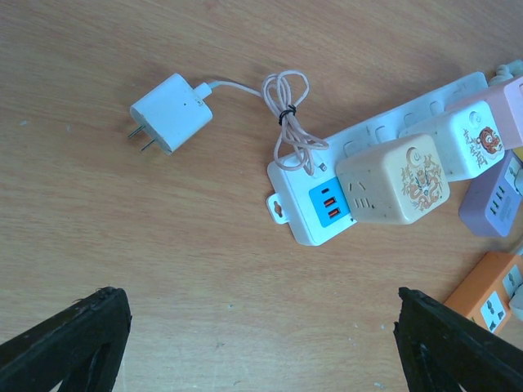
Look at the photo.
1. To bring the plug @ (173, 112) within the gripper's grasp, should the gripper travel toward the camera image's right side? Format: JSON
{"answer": "no"}
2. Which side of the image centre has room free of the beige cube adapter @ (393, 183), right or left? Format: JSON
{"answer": "left"}
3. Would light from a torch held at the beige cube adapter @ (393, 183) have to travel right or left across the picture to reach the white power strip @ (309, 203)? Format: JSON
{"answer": "left"}
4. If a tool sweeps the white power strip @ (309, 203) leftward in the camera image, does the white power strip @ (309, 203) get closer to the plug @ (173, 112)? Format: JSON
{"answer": "yes"}
